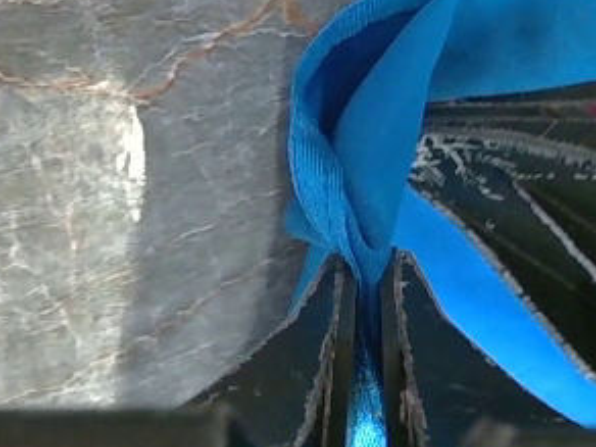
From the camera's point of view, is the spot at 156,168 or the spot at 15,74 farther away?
The spot at 156,168.
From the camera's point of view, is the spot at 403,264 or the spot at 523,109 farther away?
The spot at 523,109.
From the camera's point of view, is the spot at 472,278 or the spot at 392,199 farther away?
The spot at 472,278.
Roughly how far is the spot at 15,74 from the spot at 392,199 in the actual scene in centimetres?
About 7.7 centimeters.
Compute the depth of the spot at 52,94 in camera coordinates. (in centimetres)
About 16.5 centimeters.
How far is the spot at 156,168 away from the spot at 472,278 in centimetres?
About 9.3 centimeters.
